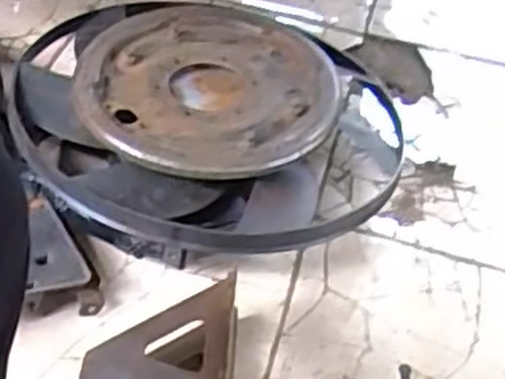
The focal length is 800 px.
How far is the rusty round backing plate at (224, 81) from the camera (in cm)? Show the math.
Opposite edges: (73, 73), (340, 111)
True size ≈ 31.0 cm
Size in the image = sqrt((340 - 73)^2 + (111 - 73)^2) = 270 px
Depth = focal length * true size / size in the image = 800 * 31.0 / 270 = 91.9 cm
